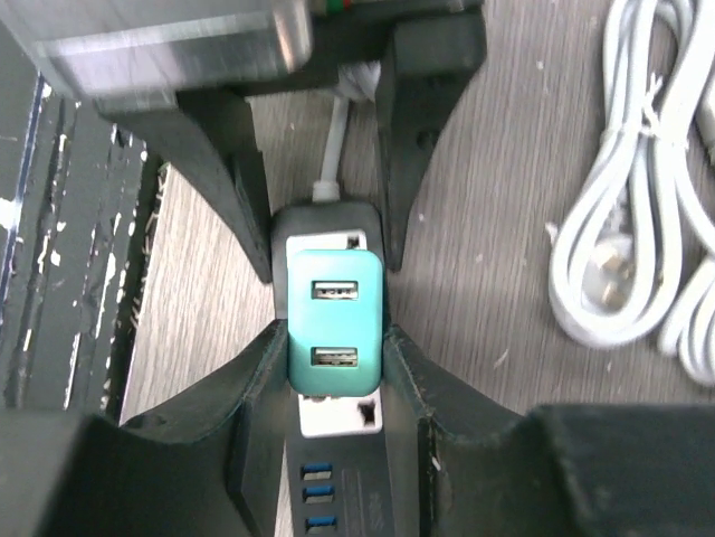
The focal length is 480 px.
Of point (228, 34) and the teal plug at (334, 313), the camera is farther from the teal plug at (334, 313).
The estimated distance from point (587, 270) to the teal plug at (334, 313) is 5.0 inches.
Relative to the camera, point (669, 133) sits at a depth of 8.0 inches.
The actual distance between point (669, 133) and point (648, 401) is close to 4.7 inches.
